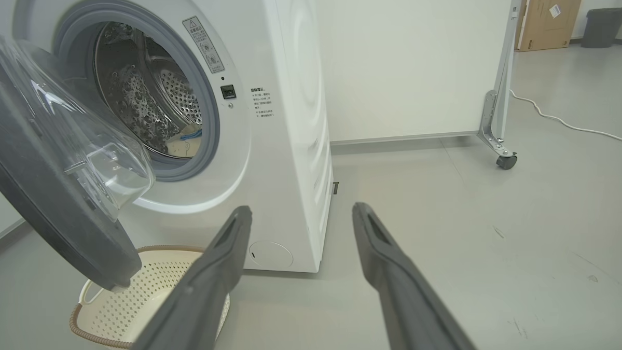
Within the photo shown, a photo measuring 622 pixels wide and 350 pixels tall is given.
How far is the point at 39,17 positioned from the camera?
382 mm

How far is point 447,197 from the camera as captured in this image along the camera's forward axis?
0.839 meters

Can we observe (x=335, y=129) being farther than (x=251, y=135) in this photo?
Yes

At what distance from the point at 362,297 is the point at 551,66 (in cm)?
235.9

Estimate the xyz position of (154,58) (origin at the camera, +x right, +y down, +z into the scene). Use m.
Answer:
(-0.443, -0.332, 0.702)

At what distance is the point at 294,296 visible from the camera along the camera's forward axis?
1.970 ft

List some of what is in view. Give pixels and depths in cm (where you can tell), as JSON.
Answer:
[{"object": "white cable", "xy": [588, 130]}, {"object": "door", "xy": [38, 190], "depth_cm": 20.5}]

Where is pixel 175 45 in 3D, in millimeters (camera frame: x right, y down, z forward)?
(-210, -201, 385)

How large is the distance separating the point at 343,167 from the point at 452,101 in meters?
0.491

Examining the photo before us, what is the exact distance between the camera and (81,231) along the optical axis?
236 mm

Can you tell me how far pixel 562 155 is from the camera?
37.16 inches

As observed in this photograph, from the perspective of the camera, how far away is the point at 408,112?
1033 millimetres

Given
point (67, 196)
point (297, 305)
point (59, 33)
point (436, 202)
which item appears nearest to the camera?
point (67, 196)

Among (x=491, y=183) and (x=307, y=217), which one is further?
(x=491, y=183)

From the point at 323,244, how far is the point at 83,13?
27.56 inches

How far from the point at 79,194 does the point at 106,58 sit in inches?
19.42

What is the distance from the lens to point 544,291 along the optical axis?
53.4 cm

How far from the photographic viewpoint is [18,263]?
2.709 ft
